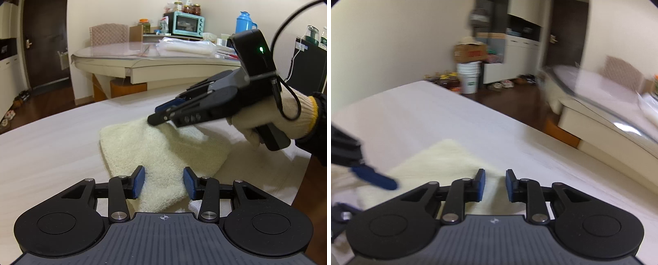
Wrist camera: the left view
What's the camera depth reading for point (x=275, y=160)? 0.207 metres.
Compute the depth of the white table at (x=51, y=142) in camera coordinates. 0.209 metres.
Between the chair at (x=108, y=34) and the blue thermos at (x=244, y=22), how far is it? 1.299 metres.
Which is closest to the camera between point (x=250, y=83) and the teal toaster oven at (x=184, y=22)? Point (x=250, y=83).
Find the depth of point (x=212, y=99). 0.154 metres.
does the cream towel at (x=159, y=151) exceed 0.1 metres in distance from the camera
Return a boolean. True
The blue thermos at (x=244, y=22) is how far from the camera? 0.737 metres.
